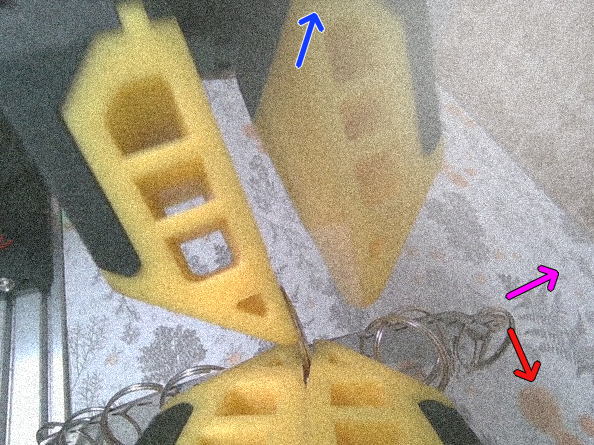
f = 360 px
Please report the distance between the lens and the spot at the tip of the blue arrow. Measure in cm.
Roughly 6.2 centimeters.
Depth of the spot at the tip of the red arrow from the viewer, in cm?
Roughly 40.0 centimeters.
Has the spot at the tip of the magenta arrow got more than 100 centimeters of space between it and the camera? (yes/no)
No.
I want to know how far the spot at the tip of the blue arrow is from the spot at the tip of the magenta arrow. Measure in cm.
Roughly 57.3 centimeters.
